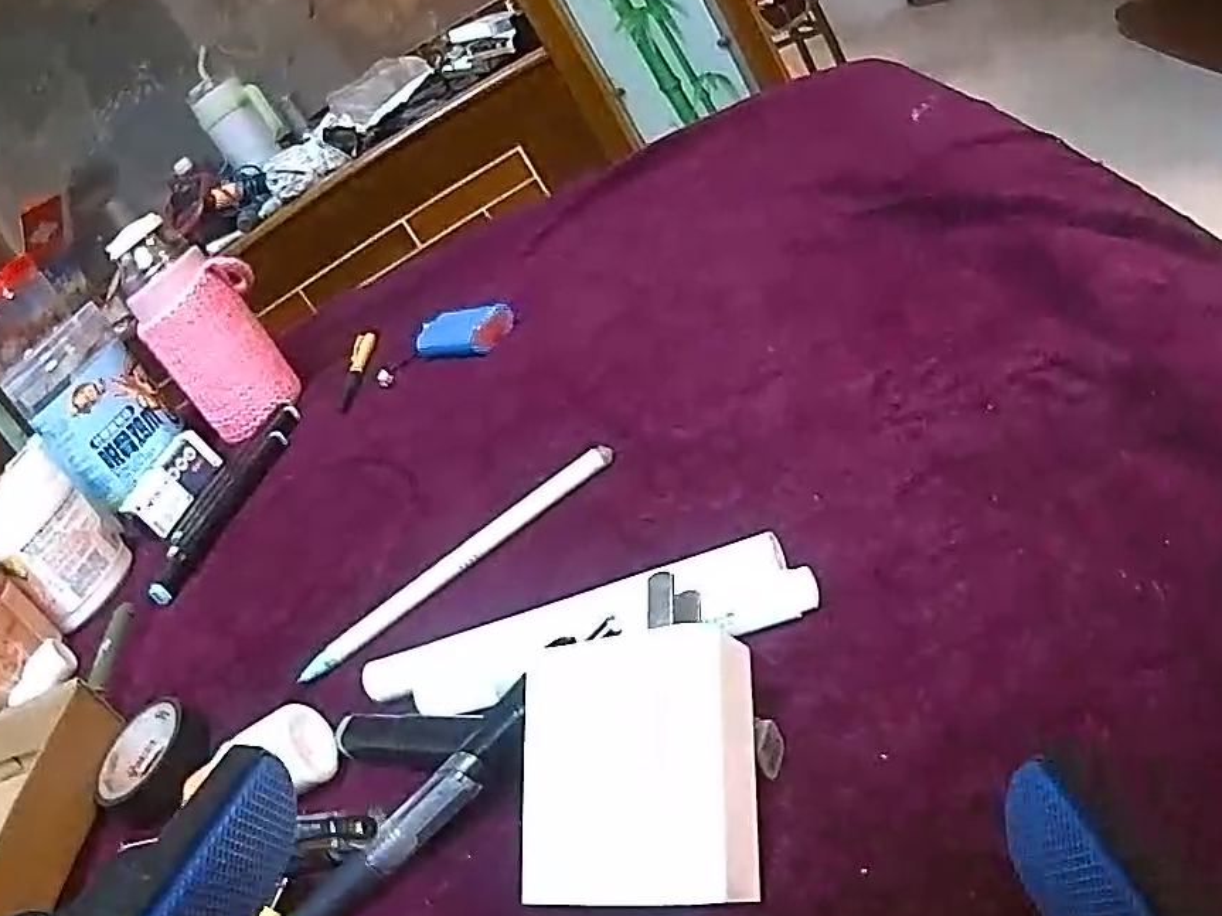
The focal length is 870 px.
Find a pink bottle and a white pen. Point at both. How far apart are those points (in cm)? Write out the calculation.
Pink bottle: pixel (191, 313), depth ≈ 54.8 cm
White pen: pixel (592, 460), depth ≈ 32.8 cm
Difference across the image ≈ 32.3 cm
Depth difference = 54.8 − 32.8 = 22.0 cm
Straight-line distance = √(difference across the image² + depth difference²) = √(32.3² + 22.0²) = 39.1 cm
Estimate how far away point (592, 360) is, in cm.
41.3
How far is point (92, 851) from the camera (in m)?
0.297
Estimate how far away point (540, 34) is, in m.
1.113
